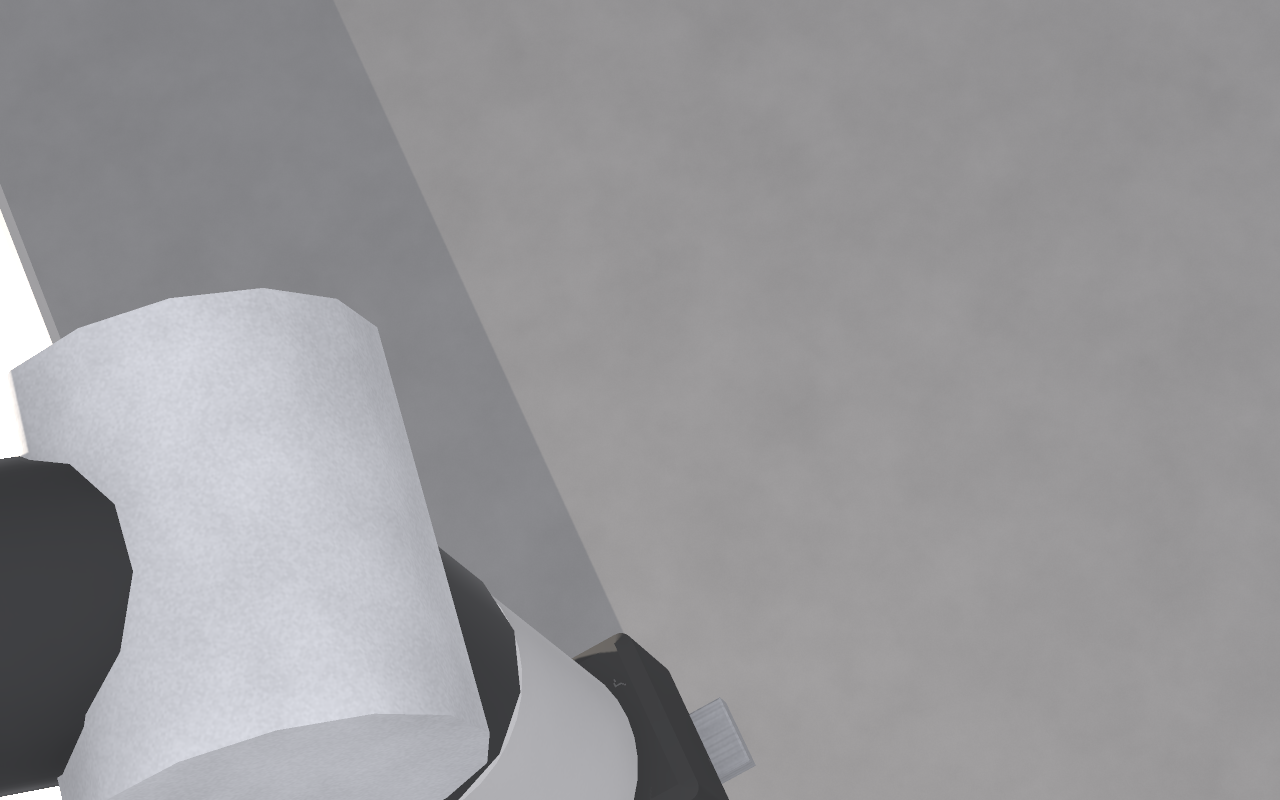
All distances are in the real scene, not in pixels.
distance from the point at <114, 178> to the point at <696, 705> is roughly fifty-five centimetres
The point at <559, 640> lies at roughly one hundred eighty centimetres from the camera.
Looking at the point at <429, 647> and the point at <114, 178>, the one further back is the point at <114, 178>.
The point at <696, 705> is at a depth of one hundred seventy-seven centimetres.
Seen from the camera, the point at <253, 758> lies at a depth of forty-eight centimetres.
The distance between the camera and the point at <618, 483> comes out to one hundred eighty-three centimetres.
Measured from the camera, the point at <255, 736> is forty-seven centimetres away.
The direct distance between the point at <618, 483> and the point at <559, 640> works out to eleven centimetres.
